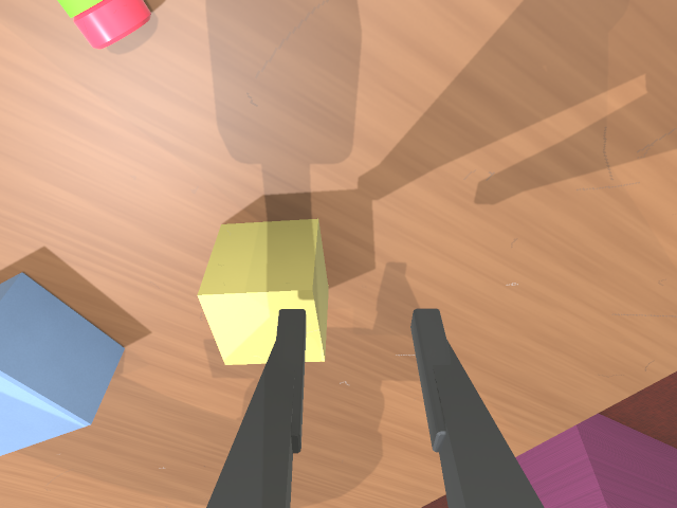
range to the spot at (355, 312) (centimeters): 21
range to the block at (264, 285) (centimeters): 15
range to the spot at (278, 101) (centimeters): 15
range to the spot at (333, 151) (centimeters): 16
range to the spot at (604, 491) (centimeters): 133
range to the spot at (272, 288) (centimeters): 15
